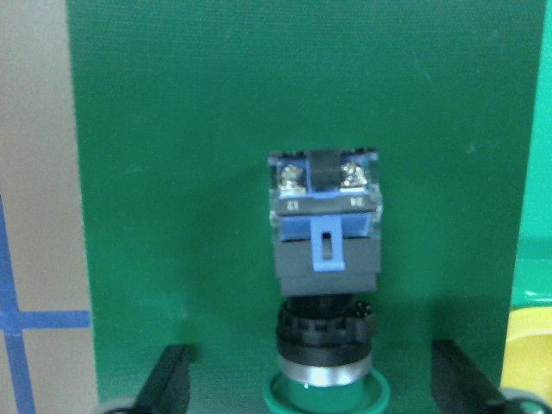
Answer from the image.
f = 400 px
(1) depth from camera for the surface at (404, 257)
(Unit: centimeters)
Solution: ~13.9 centimeters
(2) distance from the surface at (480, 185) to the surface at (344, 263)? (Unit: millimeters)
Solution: ~58 millimeters
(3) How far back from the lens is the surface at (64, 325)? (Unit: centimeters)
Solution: ~21.4 centimeters
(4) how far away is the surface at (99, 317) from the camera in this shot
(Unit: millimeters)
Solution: ~138 millimeters
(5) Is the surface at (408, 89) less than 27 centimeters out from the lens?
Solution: yep
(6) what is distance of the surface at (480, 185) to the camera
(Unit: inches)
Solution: ~5.3 inches
